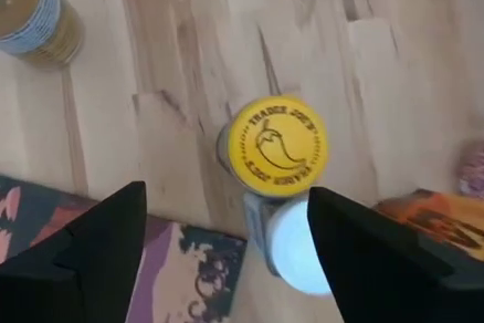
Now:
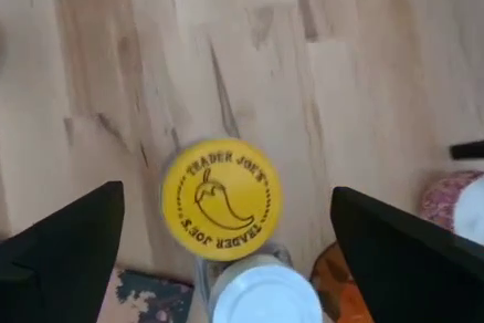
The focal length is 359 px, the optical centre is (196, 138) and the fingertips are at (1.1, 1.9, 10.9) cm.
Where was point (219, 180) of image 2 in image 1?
[276, 129]
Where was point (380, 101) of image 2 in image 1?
[419, 74]
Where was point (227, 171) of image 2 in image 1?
[282, 121]
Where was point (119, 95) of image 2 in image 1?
[179, 74]
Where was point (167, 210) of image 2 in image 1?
[232, 154]
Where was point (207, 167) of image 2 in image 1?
[266, 118]
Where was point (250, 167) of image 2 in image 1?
[302, 118]
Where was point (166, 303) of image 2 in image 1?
[222, 255]
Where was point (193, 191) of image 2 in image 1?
[255, 138]
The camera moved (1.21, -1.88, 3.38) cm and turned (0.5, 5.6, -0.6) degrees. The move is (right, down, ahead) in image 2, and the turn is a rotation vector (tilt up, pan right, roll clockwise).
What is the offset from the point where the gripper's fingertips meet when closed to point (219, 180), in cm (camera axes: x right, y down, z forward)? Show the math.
Same point in image 1: (276, 129)
Lens distortion: small
Corrected for the turn = (276, 129) rotated by (-0.5, -5.6, 0.6) degrees = (240, 133)
Parallax in y = 133 - 180 = -47 px
Pixels from centre = 133 - 138 = -5 px
Depth = (focal length * move down - pixels from centre * move ahead) / parallax = (359 * (-1.88) - (-5) * 3.38) / (-47) = (-674.92 - (-16.9)) / (-47) = -658.02 / (-47) = 14.0 cm
Right of the camera = (x - centre x) * depth / focal length = (219 - 196) * 14.0 / 359 = 0.9 cm
Down from the camera = (y - centre y) * depth / focal length = (180 - 138) * 14.0 / 359 = 1.6 cm
Offset = (right, down, depth) - fingertips = (0.9, 1.6, 14.0) - (1.1, 1.9, 10.9) = (-0.2, -0.3, 3.1) cm
Between the fingers? no
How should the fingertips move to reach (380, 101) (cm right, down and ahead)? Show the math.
Same point in image 1: (419, 74)
Lens distortion: small
Corrected for the turn = (419, 74) rotated by (-0.5, -5.6, 0.6) degrees = (373, 83)
Parallax in y = 83 - 101 = -18 px
Pixels from centre = 83 - 138 = -55 px
Depth = (focal length * move down - pixels from centre * move ahead) / parallax = (359 * (-1.88) - (-55) * 3.38) / (-18) = (-674.92 - (-185.9)) / (-18) = -489.02 / (-18) = 27.2 cm
Right of the camera: about 14.1 cm
Down from the camera: about -2.8 cm
Offset = (right, down, depth) - fingertips = (14.1, -2.8, 27.2) - (1.1, 1.9, 10.9) = (13.0, -4.7, 16.3) cm
Between the fingers? no
